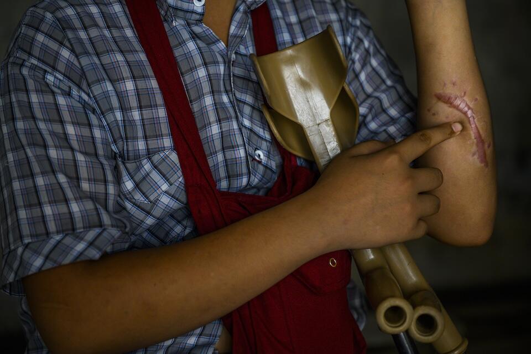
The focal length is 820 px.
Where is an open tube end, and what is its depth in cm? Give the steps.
Pixel: (426, 324)
Endpoints: (423, 342), (430, 306)
Apparent span = √((430 - 423)² + (342 - 306)²) = 37 px
Real span ≈ 3.8 cm
Depth = focal length · real span / apparent span = 820 · 3.8 / 37 = 84.2 cm
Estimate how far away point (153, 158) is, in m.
0.895
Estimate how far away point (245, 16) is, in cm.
97.5
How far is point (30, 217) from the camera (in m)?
0.791
